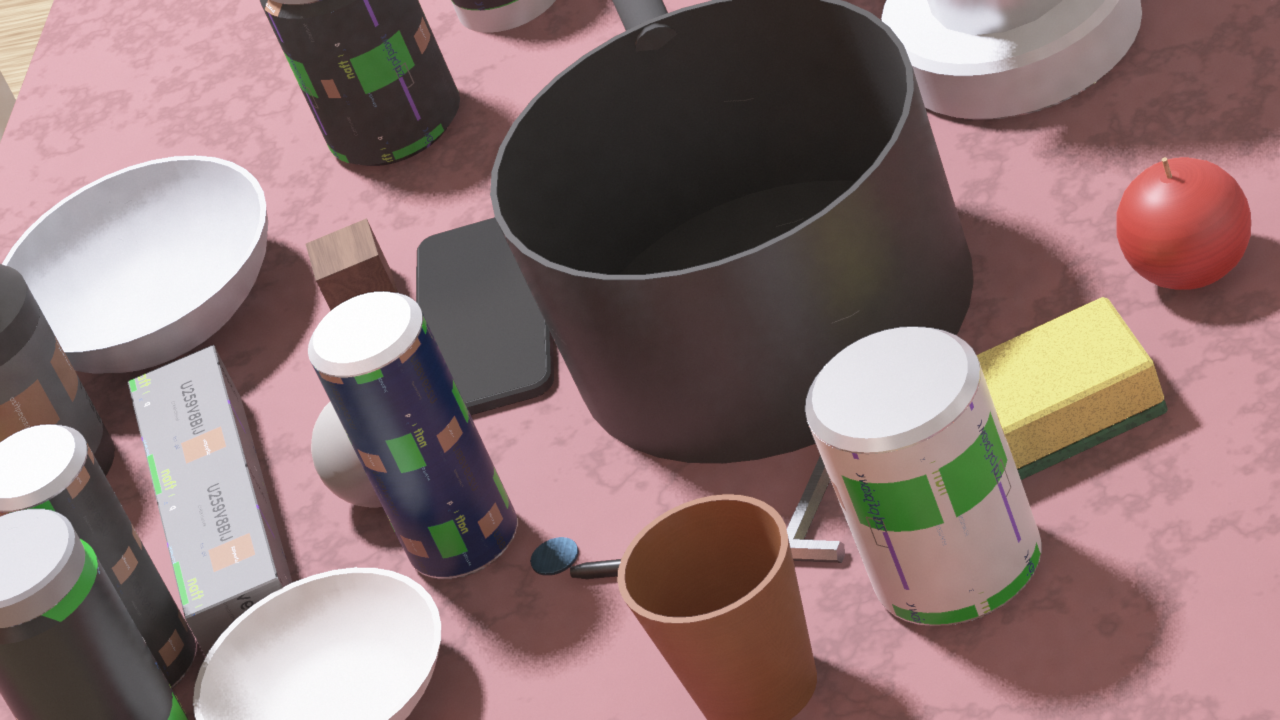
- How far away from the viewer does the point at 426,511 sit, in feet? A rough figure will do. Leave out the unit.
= 6
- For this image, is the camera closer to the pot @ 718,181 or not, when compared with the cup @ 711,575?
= no
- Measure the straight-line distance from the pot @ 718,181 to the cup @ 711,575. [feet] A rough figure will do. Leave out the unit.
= 1
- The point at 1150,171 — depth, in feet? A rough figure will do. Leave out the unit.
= 6
